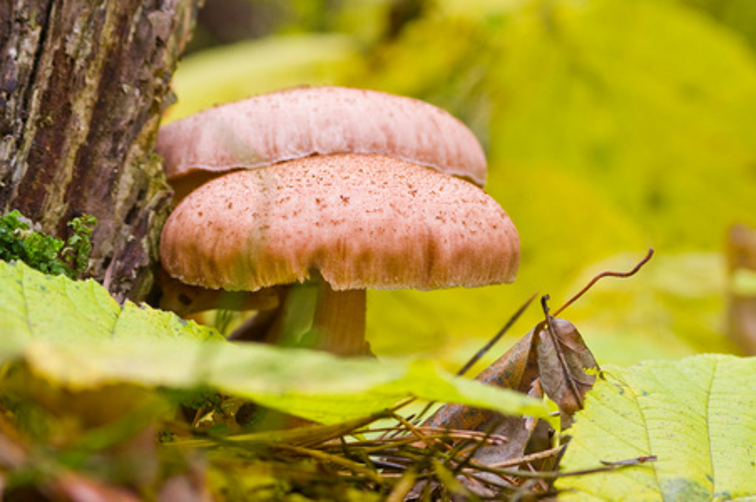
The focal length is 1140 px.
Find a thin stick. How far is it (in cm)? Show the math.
Position in the image: (484, 350)
Endpoints: (413, 422), (537, 291)
Size in the image = √((537 − 413)² + (422 − 291)²) = 180 px
True size ≈ 3.7 cm
Depth = focal length × true size ÷ size in the image = 1140 × 3.7 ÷ 180 = 23.4 cm
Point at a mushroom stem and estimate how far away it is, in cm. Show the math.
Position in the image: (340, 320)
Endpoints: (325, 281), (348, 355)
Size in the image = √((348 − 325)² + (355 − 281)²) = 77 px
True size ≈ 1.8 cm
Depth = focal length × true size ÷ size in the image = 1140 × 1.8 ÷ 77 = 26.6 cm
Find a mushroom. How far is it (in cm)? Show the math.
Position in the image: (342, 235)
Endpoints: (164, 235), (515, 235)
Size in the image = 515 − 164 = 351 px
True size ≈ 7.3 cm
Depth = focal length × true size ÷ size in the image = 1140 × 7.3 ÷ 351 = 23.7 cm
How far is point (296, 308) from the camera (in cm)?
28.1
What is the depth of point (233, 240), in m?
0.236
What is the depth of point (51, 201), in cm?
24.2
